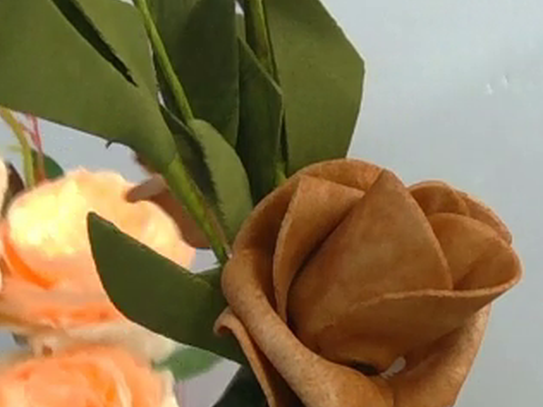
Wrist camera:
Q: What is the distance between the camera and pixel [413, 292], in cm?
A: ~9.6 centimetres.
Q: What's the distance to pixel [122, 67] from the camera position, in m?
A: ~0.103 metres.
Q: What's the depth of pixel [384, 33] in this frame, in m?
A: ~0.588 metres.
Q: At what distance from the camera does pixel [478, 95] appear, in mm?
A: ~630 millimetres.
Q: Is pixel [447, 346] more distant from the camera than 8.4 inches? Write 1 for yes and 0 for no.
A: 0
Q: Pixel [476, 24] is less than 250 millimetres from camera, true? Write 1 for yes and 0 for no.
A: 0
